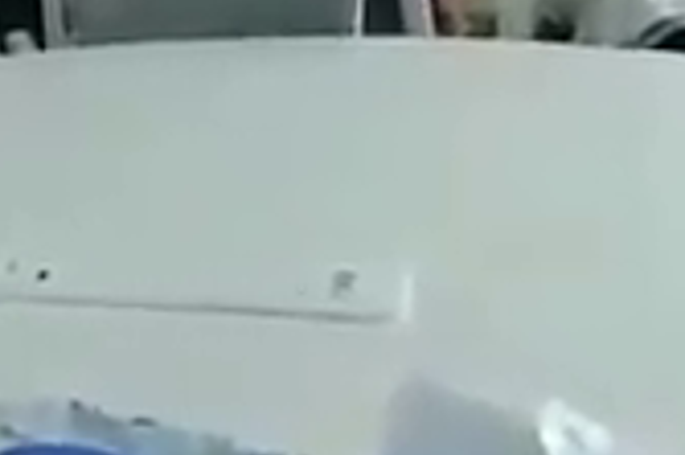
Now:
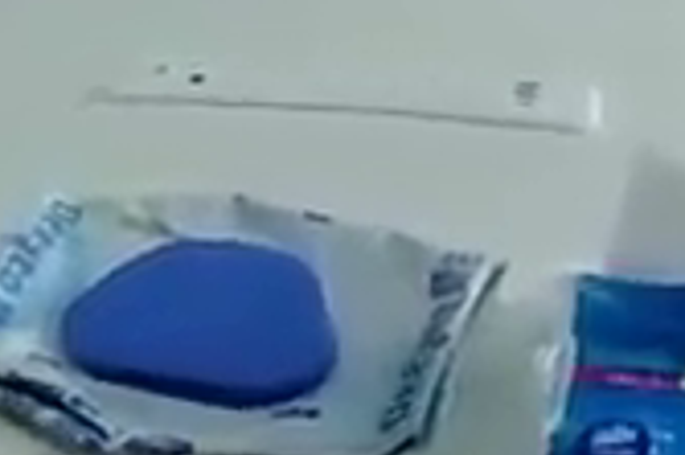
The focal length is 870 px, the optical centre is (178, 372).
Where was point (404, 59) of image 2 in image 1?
[231, 252]
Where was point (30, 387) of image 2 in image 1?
out of view
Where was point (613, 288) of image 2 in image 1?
out of view
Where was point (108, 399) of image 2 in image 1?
out of view
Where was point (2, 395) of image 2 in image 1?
out of view
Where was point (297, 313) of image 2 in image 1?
out of view
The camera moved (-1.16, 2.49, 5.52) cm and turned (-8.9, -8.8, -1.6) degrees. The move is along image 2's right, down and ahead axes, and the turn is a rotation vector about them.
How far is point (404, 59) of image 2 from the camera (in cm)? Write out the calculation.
Same point in image 1: (231, 252)
Lens distortion: too large to triangulate
Estimated depth ≈ 49.6 cm
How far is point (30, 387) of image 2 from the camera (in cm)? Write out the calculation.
Same point in image 1: out of view, so can't triangulate
Estimated depth ≈ 33.1 cm
